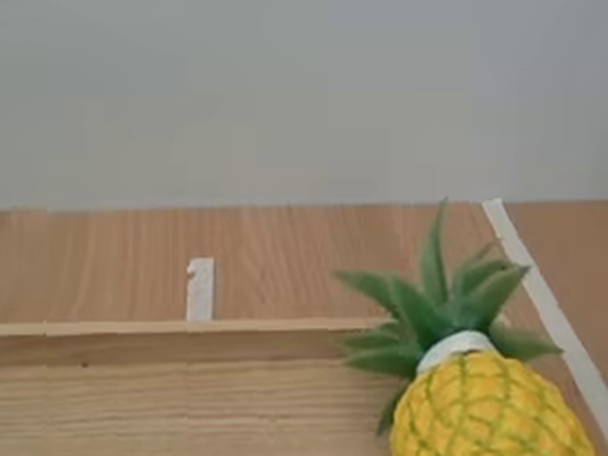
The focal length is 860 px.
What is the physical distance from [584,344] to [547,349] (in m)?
0.091

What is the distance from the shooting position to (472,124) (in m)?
0.475

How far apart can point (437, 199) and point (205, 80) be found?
0.145 metres

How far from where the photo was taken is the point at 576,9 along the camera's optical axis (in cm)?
44.9

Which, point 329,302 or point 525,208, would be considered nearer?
point 329,302

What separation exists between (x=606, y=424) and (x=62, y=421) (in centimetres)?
20.8

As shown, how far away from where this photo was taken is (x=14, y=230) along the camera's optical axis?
0.463 m

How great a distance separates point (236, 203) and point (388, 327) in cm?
18.3

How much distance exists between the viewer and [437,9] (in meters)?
0.445

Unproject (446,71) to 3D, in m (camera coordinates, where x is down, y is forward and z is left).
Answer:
(-0.081, 0.460, -0.075)

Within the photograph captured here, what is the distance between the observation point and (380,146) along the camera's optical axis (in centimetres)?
47.7

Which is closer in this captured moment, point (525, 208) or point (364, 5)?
point (364, 5)

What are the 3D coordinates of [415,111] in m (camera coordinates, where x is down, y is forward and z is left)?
(-0.061, 0.469, -0.060)

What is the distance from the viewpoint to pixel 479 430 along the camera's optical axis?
0.747ft

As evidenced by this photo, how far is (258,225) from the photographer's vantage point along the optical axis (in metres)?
0.470

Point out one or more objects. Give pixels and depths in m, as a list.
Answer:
- toy pineapple [490,454]: 0.222 m

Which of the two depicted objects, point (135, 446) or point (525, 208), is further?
point (525, 208)

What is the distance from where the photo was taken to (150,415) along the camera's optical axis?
1.034ft
